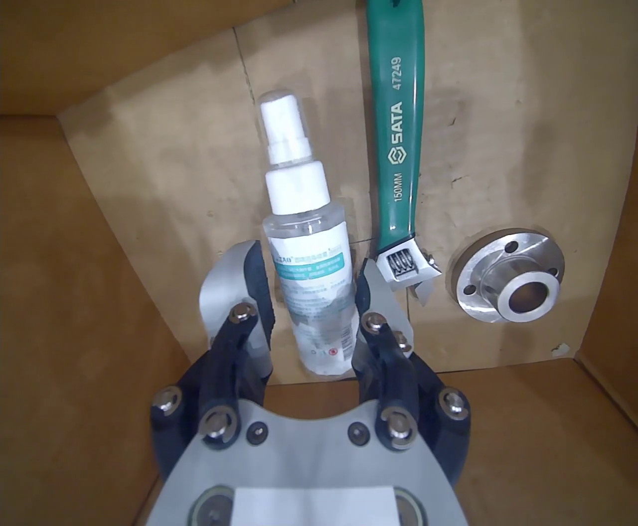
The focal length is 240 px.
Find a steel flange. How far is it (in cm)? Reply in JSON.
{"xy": [507, 282], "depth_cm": 10.9}
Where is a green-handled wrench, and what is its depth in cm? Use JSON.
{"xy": [399, 148], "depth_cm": 10.0}
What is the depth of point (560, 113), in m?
0.093
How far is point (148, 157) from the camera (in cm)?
12.7
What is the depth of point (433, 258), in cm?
13.1
